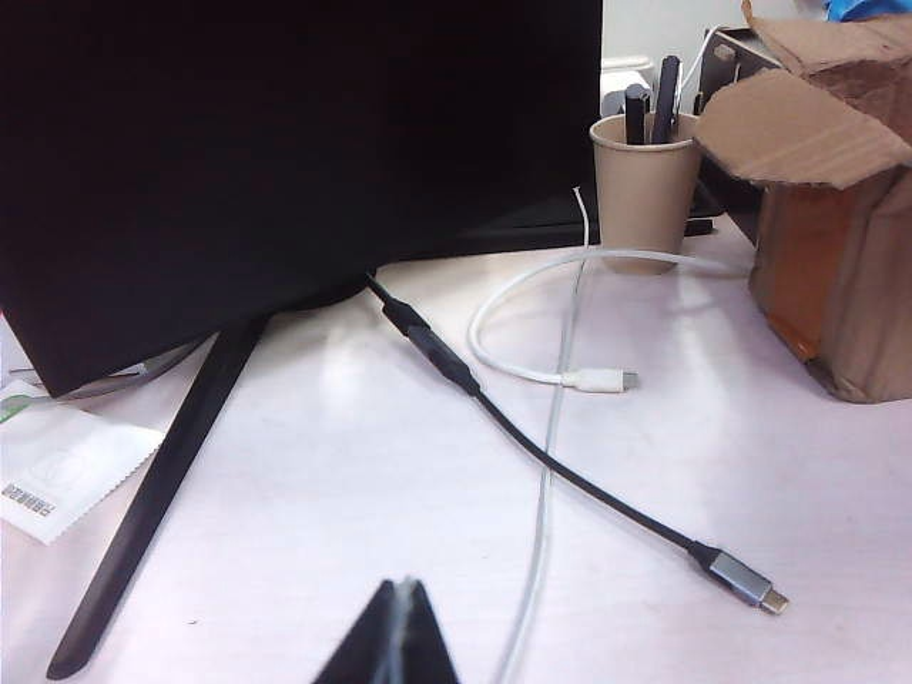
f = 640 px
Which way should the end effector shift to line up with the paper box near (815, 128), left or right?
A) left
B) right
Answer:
B) right
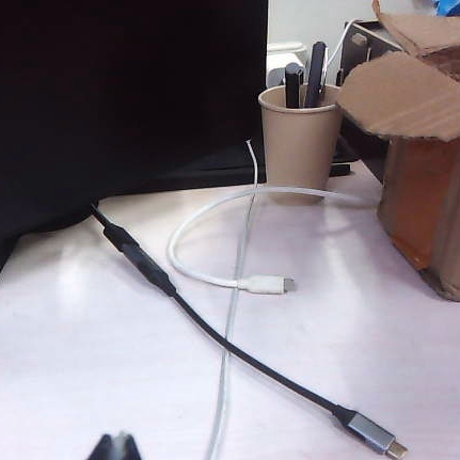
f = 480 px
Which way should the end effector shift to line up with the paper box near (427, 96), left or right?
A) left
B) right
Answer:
B) right
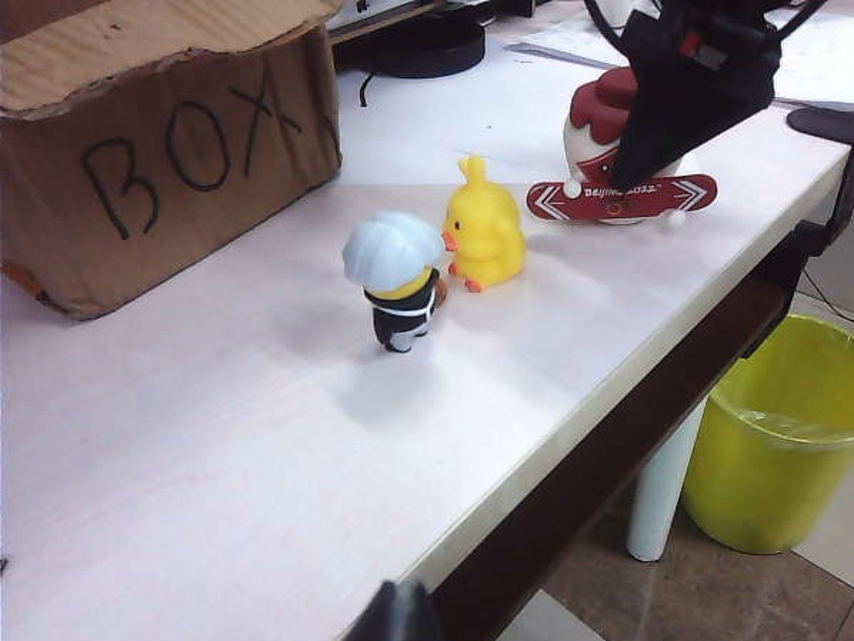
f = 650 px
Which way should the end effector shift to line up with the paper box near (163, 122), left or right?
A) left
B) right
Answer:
A) left
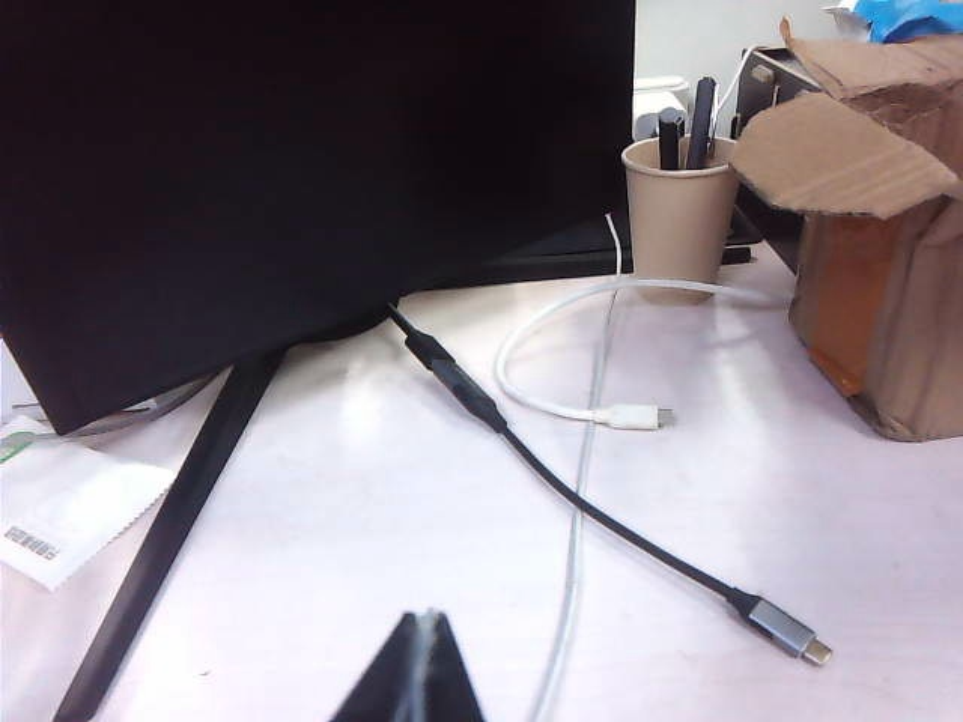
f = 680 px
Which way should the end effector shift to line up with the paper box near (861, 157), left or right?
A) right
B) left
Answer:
A) right
